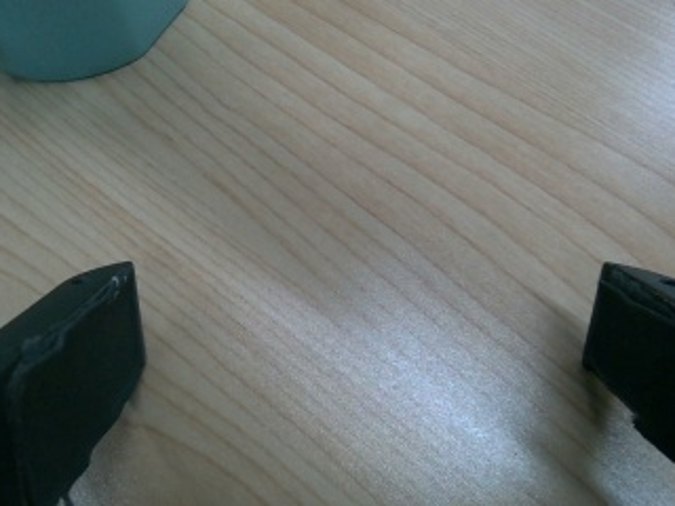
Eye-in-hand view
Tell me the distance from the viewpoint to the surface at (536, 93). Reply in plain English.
It's about 0.133 m away.

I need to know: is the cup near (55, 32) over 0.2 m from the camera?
nope

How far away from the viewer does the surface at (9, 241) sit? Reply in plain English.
I'd estimate 0.108 m.

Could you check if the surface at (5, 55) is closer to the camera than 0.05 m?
nope

